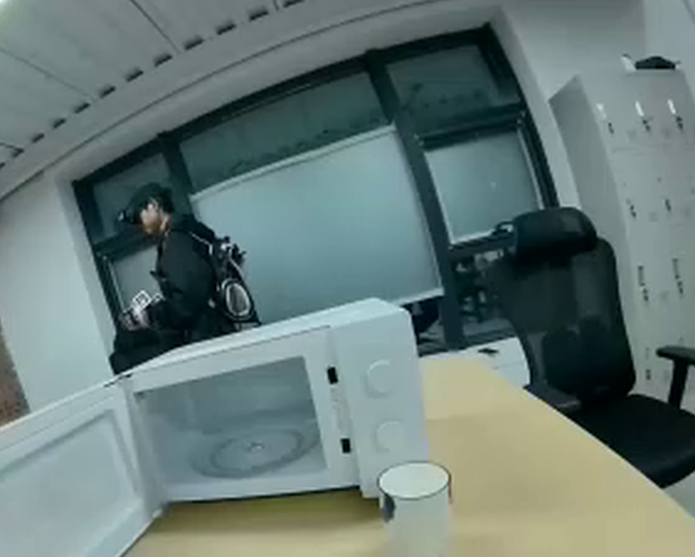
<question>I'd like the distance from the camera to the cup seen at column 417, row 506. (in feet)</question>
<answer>1.1</answer>
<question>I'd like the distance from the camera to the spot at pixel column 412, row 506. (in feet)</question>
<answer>1.1</answer>
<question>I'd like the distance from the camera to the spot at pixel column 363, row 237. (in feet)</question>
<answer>9.3</answer>
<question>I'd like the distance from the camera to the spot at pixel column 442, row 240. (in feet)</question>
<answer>9.3</answer>
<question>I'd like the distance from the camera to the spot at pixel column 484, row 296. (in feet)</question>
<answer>9.4</answer>
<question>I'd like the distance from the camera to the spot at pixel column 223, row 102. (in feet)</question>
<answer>9.1</answer>
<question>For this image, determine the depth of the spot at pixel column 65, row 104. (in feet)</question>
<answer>7.3</answer>
